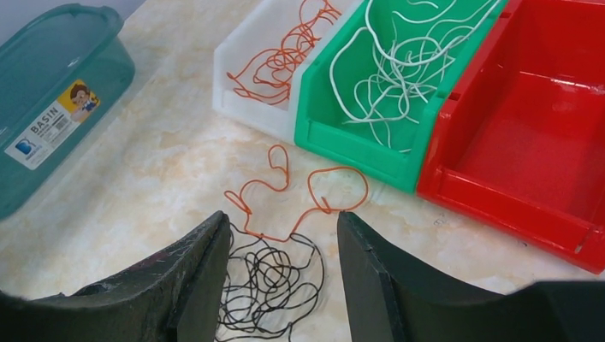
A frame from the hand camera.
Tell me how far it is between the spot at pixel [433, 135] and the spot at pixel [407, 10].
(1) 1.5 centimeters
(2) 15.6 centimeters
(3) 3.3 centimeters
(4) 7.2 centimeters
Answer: (2) 15.6 centimeters
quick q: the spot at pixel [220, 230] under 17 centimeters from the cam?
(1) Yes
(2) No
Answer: (1) Yes
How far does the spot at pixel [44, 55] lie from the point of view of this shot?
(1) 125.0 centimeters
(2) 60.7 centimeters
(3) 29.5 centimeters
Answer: (2) 60.7 centimeters
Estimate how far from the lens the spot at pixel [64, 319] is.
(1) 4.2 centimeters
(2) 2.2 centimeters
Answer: (1) 4.2 centimeters
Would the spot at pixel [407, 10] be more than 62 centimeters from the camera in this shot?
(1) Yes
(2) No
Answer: (2) No
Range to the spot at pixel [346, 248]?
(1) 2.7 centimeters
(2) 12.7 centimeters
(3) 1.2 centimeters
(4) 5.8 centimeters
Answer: (2) 12.7 centimeters
